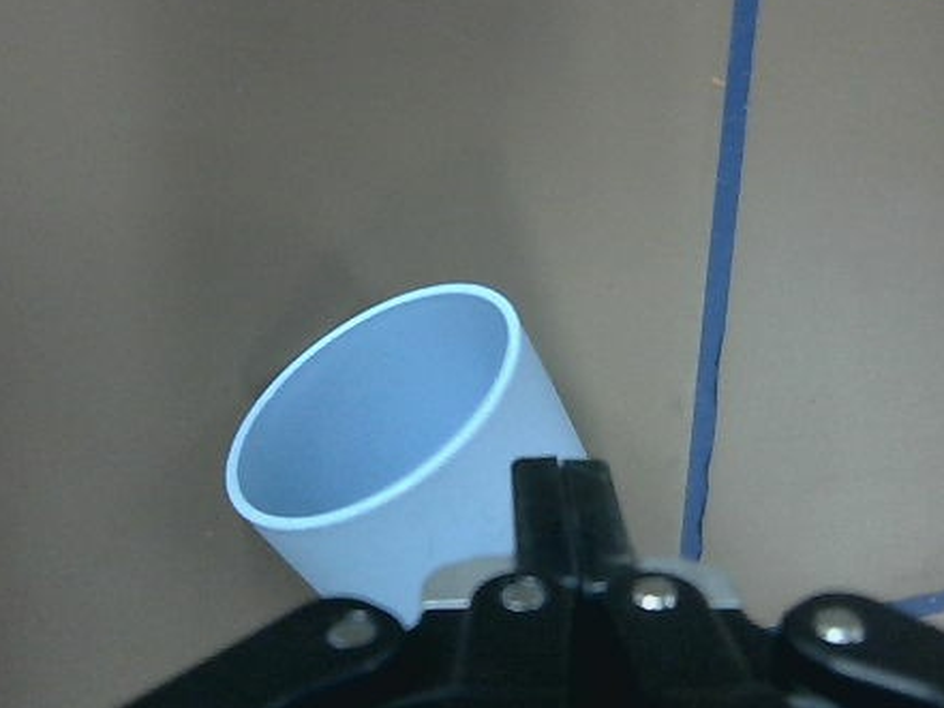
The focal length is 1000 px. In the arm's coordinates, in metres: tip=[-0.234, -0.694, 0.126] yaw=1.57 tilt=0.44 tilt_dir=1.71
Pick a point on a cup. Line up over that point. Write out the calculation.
Cup: pixel (371, 460)
Where the gripper would land: (394, 395)
Error right in the image ≈ -0.006 m
Error up in the image ≈ -0.015 m
Image right, in the arm's axes = (cos(yaw), sin(yaw)) = (cos(1.57), sin(1.57)) = (0.001, 1.000)
Image up, in the arm's axes = (-sin(yaw), cos(yaw)) = (-1.000, 0.001)
Move = error right × image right + error up × image up = -0.006 × (0.001, 1.000) + (-0.015) × (-1.000, 0.001) = (0.015, -0.006) m
Goal = tip + move = (-0.234, -0.694) + (0.015, -0.006) = (-0.219, -0.700) m
Length of the move = √(0.015² + (-0.006)²) = 0.016 m
Lined up before the move (within 0.02 m)? 0.016 < 0.02, so yes
